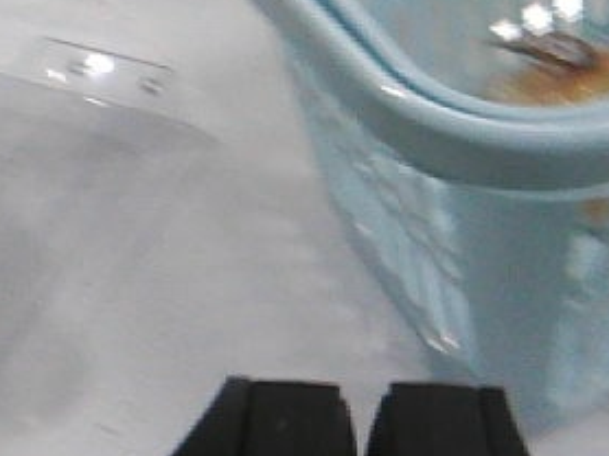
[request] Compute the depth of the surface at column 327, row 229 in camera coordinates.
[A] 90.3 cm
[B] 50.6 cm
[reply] [B]
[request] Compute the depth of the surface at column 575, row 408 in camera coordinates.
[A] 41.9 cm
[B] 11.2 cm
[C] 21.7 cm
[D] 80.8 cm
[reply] [A]
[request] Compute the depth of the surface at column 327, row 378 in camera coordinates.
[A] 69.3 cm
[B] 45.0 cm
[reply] [B]
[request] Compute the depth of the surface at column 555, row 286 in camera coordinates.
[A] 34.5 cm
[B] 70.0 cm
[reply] [A]
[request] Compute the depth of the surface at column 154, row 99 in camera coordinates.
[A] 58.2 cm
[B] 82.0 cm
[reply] [A]
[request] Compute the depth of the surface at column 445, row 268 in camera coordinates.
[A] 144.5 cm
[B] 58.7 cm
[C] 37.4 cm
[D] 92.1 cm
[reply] [C]
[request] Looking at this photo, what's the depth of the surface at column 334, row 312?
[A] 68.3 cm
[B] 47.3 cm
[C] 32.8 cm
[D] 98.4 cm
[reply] [B]
